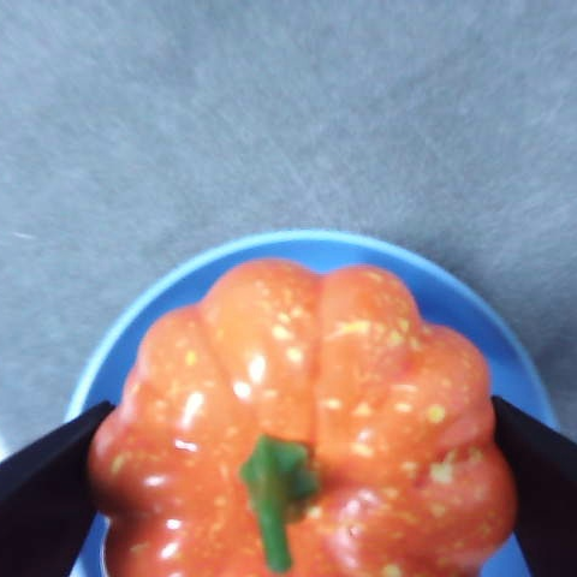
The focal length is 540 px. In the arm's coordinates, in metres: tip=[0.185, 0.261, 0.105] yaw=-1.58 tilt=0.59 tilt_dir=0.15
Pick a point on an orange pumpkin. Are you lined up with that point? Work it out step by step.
Orange pumpkin: pixel (319, 375)
Where the gripper would land: (304, 416)
Gap right in the image ≈ 0.006 m
Gap up in the image ≈ 0.008 m
Image right, in the arm's axes = (cos(yaw), sin(yaw)) = (cos(-1.58), sin(-1.58)) = (-0.009, -1.000)
Image up, in the arm's axes = (-sin(yaw), cos(yaw)) = (1.000, -0.009)
Move = gap right · image right + gap up · image up = 0.006 · (-0.009, -1.000) + 0.008 · (1.000, -0.009) = (0.008, -0.006) m
Target = tip + move = (0.185, 0.261) + (0.008, -0.006) = (0.193, 0.255) m
Distance to move = √(0.008² + (-0.006)²) = 0.010 m
Lined up (within 0.02 m)? 0.010 < 0.02, so yes
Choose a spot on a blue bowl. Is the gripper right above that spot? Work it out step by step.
Blue bowl: pixel (447, 301)
Where the gripper would land: (304, 416)
Gap right in the image ≈ 0.039 m
Gap up in the image ≈ 0.032 m
Image right, in the arm's axes = (cos(yaw), sin(yaw)) = (cos(-1.58), sin(-1.58)) = (-0.009, -1.000)
Image up, in the arm's axes = (-sin(yaw), cos(yaw)) = (1.000, -0.009)
Move = gap right · image right + gap up · image up = 0.039 · (-0.009, -1.000) + 0.032 · (1.000, -0.009) = (0.032, -0.039) m
Target = tip + move = (0.185, 0.261) + (0.032, -0.039) = (0.217, 0.222) m
Distance to move = √(0.032² + (-0.039)²) = 0.050 m
Lined up (within 0.02 m)? 0.050 ≥ 0.02, so no
